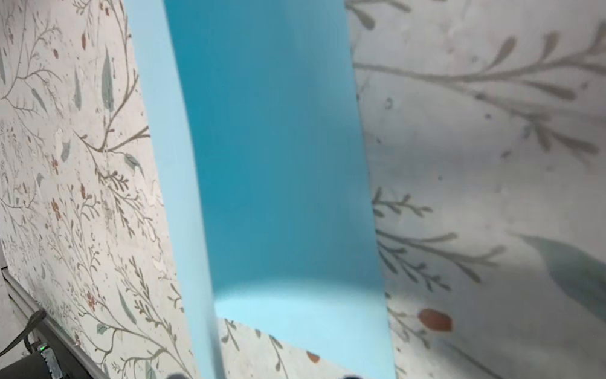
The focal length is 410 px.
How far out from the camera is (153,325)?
0.764 feet

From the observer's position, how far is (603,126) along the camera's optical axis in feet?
0.236

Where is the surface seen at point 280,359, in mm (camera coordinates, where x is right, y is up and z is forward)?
(-9, -59, 153)

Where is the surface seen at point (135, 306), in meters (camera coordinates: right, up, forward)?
(-0.104, -0.067, 0.244)

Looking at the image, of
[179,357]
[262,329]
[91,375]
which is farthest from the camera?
[91,375]

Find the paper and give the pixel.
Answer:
[254,66]

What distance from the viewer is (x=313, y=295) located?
0.131 m

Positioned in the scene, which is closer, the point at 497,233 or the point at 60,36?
the point at 497,233

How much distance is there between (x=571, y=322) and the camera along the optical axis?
84 millimetres

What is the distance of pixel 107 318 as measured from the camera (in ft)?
0.951

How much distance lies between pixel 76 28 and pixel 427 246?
0.210m

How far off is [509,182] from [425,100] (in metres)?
0.023

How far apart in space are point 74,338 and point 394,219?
1.294 feet

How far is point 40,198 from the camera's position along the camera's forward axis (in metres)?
0.351

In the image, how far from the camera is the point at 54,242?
35.3 cm

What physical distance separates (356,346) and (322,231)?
0.110 feet

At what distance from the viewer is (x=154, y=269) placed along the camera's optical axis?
21.2 centimetres

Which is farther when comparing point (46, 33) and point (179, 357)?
point (46, 33)
